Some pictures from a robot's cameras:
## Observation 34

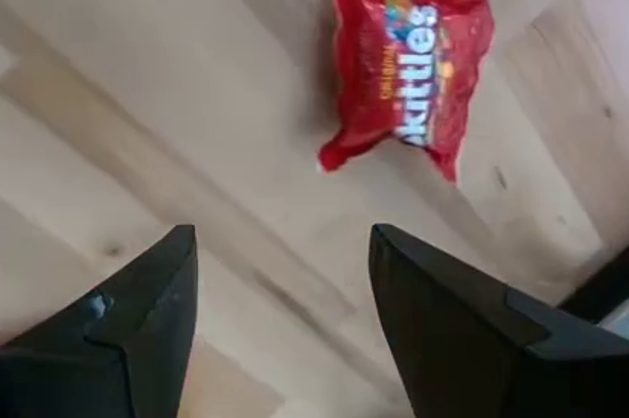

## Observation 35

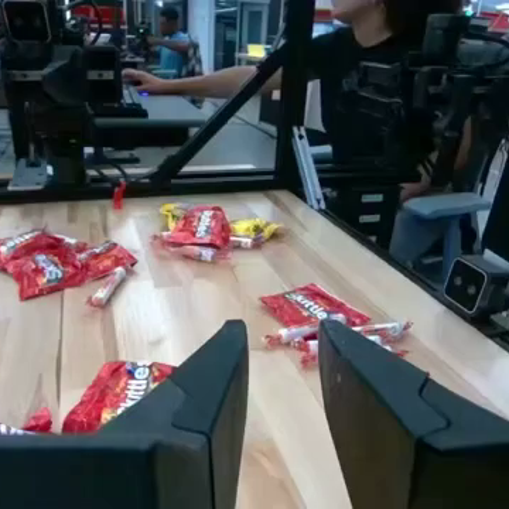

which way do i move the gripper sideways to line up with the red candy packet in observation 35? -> Left.
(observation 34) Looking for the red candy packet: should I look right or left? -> Right.
